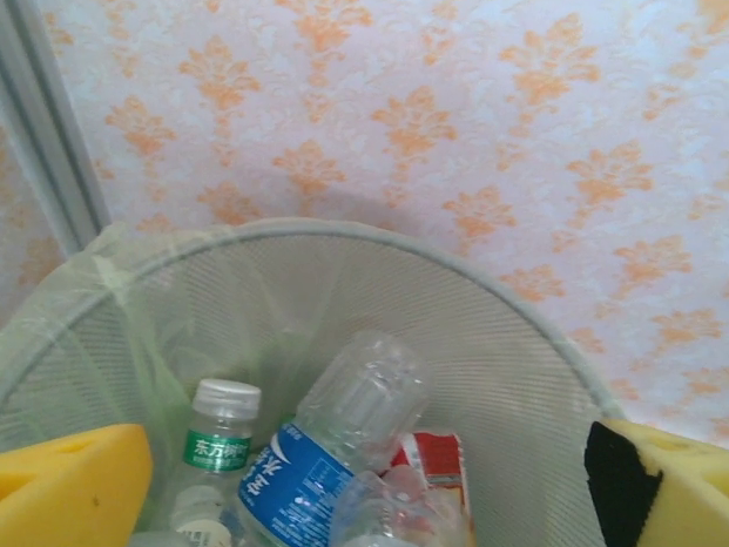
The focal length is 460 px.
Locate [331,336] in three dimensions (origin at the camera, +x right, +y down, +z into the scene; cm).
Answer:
(-2.1, 4.0, 29.3)

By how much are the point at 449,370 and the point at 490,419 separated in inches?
1.44

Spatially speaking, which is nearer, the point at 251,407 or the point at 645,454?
the point at 645,454

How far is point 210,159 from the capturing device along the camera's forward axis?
38.5cm

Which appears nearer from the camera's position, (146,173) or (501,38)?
(501,38)

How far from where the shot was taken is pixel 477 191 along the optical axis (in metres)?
0.358

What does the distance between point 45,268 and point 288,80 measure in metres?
0.304

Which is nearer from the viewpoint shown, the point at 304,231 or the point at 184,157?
the point at 304,231

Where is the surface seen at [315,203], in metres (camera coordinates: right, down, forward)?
(-0.043, -0.060, 0.400)

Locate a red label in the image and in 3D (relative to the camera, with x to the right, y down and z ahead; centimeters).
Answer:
[433,461], at (4.1, 11.2, 27.5)

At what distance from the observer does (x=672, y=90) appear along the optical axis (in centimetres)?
27.7

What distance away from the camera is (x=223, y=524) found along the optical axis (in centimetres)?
24.0

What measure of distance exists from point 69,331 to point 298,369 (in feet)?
0.511

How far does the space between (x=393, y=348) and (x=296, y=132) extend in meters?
0.185

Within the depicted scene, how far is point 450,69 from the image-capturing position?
0.294 metres

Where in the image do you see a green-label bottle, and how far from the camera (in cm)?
(217,439), 27.0 cm

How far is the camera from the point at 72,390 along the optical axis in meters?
0.192

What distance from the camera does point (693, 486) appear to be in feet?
0.211

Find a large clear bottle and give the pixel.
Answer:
(335, 443)

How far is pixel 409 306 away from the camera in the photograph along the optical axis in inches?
10.58
